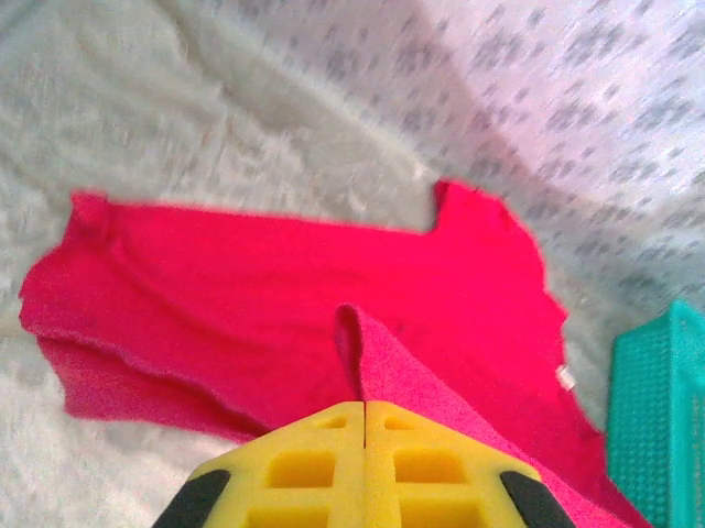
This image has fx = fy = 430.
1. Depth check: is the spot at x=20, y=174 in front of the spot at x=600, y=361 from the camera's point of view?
yep
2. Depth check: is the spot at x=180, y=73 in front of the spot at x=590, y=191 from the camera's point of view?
yep
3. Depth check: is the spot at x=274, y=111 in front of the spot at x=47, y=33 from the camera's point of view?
nope
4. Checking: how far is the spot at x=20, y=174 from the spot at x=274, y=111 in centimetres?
24.4
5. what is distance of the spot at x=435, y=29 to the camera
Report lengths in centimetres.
43.6
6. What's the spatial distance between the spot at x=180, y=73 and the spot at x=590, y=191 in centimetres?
51.3
